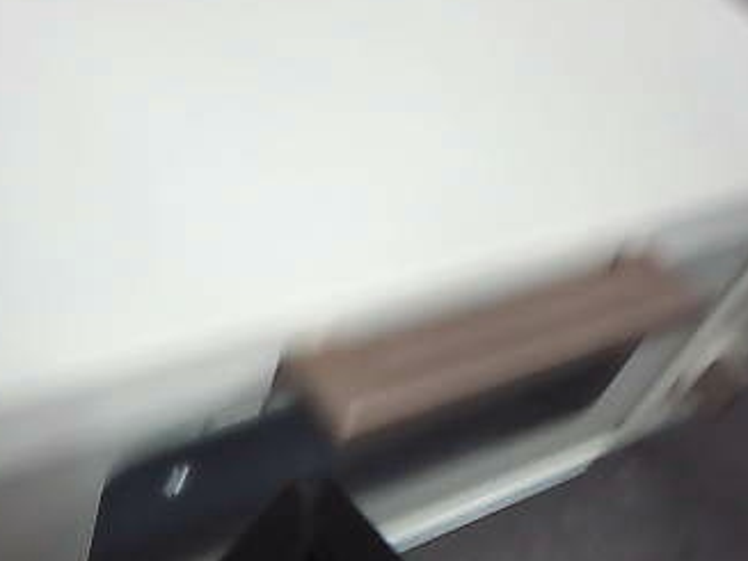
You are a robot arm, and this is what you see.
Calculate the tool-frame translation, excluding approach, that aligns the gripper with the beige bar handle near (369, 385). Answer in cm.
right: 1.2 centimetres; down: 4.3 centimetres
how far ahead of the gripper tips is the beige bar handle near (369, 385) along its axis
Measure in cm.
11.5 centimetres
